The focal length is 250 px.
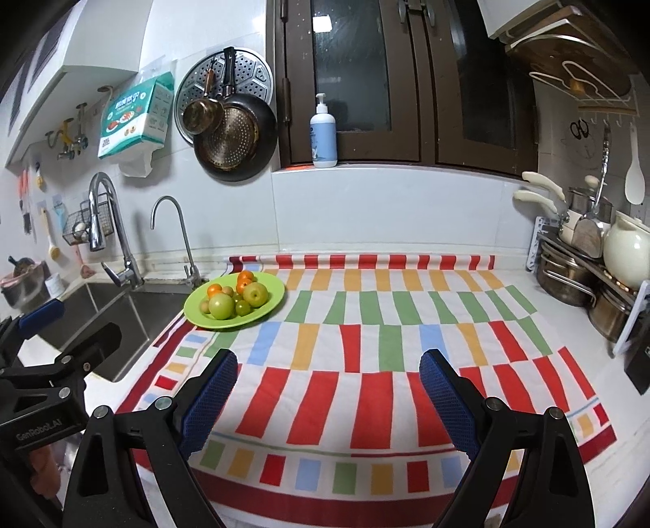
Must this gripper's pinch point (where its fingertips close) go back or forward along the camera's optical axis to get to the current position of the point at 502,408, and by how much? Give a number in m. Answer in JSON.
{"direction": "back", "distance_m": 0.068}

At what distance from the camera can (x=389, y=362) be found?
13.48 inches

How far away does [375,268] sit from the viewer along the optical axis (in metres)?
0.622

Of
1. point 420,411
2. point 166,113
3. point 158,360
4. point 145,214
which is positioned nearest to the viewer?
point 420,411

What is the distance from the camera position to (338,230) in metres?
0.614

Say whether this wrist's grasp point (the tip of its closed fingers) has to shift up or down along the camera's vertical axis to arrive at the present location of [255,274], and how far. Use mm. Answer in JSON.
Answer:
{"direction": "up", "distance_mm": 48}

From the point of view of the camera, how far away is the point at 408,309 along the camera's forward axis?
45.9cm

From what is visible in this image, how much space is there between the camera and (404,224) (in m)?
0.589

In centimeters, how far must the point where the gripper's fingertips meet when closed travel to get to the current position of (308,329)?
30.0

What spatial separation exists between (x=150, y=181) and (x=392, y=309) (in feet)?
2.519

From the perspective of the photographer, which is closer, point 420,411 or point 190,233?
point 420,411

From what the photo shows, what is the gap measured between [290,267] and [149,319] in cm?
39.2

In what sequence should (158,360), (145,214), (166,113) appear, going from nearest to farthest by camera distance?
(158,360)
(166,113)
(145,214)

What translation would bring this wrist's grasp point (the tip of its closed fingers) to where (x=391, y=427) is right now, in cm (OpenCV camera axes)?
(7.1, 13.4, 11.6)

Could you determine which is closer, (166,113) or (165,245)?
(166,113)

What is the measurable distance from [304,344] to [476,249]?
1.689 ft

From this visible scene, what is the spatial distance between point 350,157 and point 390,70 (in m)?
0.276

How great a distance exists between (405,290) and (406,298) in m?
0.034

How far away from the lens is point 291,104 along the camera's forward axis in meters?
0.531

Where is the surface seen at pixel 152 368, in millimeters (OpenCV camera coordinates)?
(-296, 150, 324)

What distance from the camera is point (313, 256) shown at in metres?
0.623

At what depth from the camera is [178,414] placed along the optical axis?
0.062m

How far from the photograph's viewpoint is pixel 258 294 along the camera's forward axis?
0.463 m

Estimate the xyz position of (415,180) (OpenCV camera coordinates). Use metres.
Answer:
(0.205, -0.235, 0.535)

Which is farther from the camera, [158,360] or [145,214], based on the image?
[145,214]

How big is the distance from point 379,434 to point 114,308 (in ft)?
2.481

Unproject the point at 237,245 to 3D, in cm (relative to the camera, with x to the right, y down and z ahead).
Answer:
(-25.2, -9.5, 65.8)
